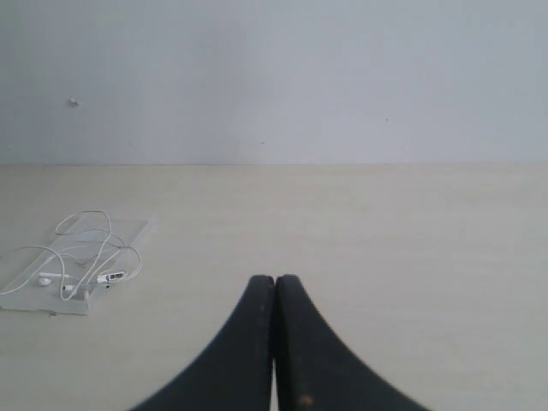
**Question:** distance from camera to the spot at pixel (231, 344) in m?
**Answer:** 0.081 m.

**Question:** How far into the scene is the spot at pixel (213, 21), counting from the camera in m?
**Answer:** 0.650 m.

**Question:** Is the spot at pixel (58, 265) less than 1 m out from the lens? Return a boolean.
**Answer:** True

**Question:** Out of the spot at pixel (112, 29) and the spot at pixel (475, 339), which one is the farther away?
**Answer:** The spot at pixel (112, 29).

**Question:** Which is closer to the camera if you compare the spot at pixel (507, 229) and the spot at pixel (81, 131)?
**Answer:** The spot at pixel (507, 229).

